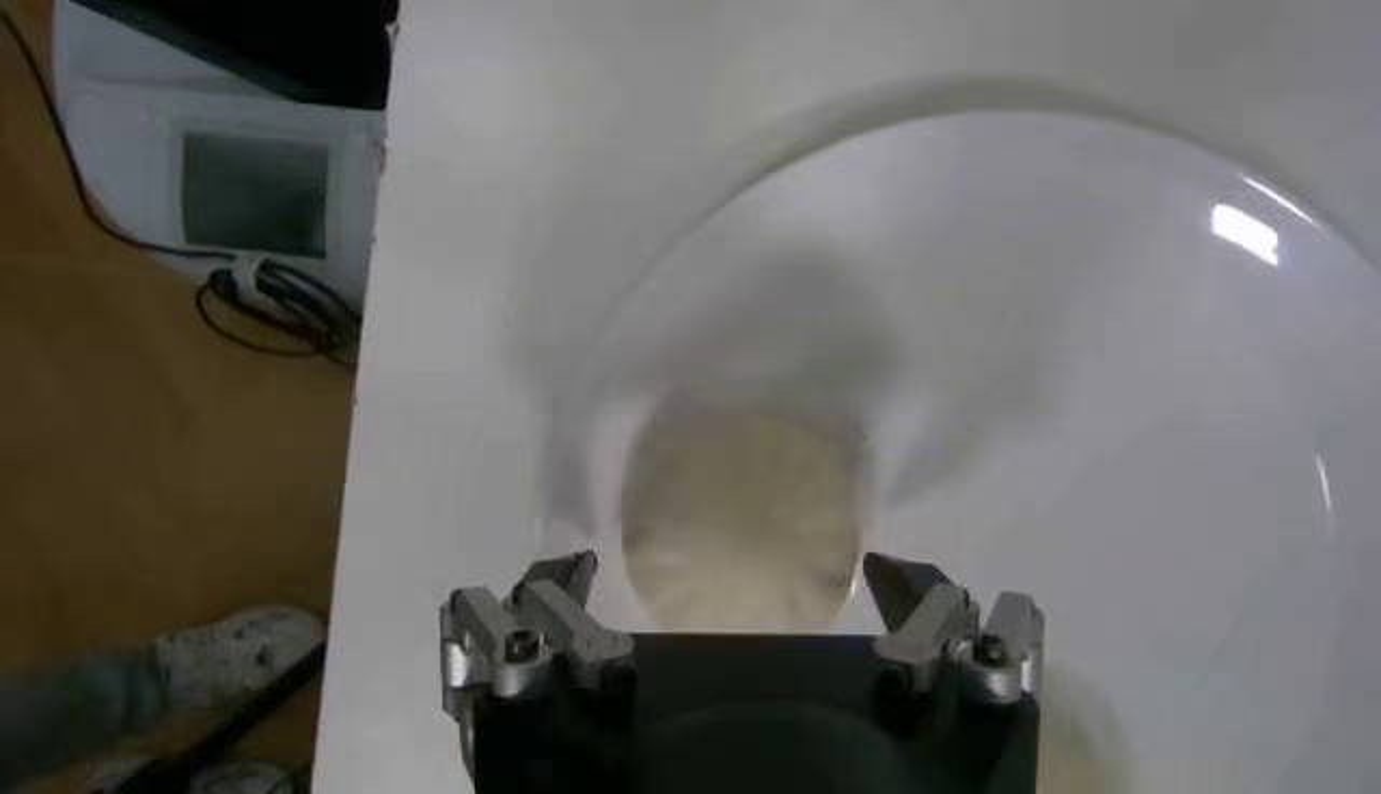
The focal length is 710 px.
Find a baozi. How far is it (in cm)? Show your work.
Position in the image: (745, 516)
Edge pixels: (624, 522), (855, 522)
Span in pixels = 855 - 624 = 231 px
Real span: about 8.3 cm
Distance from the camera = focal length * real span / span in pixels = 710 * 8.3 / 231 = 25.5 cm
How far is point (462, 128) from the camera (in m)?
0.268
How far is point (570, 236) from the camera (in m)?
0.266
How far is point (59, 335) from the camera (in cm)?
102.3
